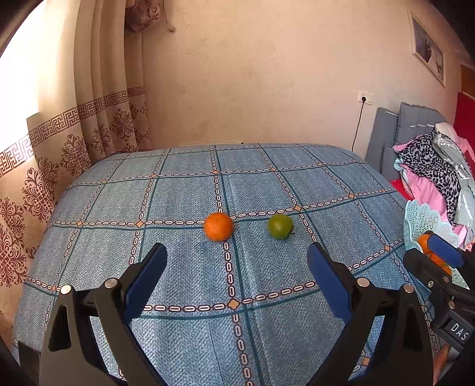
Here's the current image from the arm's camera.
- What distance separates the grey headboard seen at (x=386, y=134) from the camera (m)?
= 1.083
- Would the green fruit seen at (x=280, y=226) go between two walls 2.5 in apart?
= Yes
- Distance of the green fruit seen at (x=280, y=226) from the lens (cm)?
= 23.8
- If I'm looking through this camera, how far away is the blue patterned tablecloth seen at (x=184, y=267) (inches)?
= 8.2
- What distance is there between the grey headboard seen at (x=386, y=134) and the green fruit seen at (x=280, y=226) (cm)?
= 157.8
